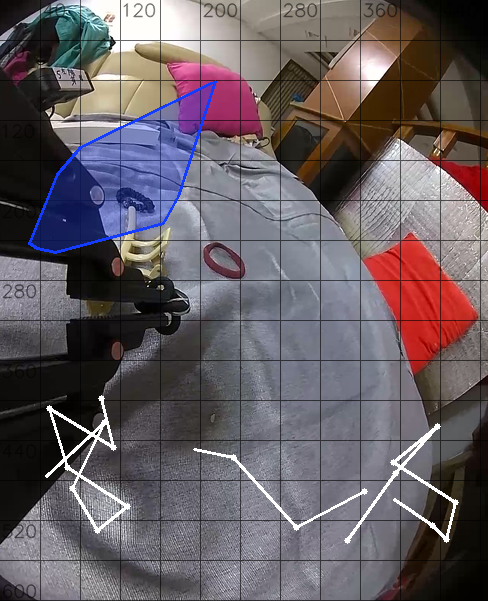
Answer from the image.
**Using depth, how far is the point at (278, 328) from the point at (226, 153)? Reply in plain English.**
The distance is about 26.5 inches.

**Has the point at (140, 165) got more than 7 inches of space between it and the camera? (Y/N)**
Y

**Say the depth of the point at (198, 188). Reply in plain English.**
That's 16.2 inches.

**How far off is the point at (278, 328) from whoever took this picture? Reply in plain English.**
That's 9.3 inches.

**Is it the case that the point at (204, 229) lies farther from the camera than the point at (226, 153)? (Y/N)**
N

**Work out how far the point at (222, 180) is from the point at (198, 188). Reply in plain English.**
roughly 5.9 inches

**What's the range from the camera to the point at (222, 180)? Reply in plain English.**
Close to 20.6 inches.

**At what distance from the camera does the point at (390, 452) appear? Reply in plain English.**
7.2 inches from the camera.

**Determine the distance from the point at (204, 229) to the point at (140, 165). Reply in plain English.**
That's roughly 8.1 inches.

